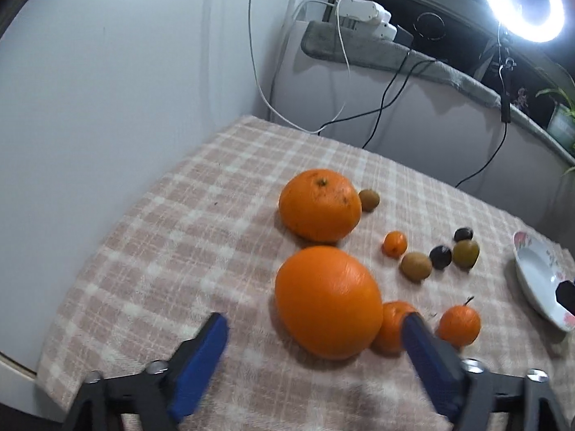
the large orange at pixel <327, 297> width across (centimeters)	6
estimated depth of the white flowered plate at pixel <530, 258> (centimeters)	30
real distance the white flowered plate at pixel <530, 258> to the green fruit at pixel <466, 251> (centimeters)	19
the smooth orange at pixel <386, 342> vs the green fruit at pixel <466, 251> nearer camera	smooth orange
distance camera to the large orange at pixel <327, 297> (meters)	0.13
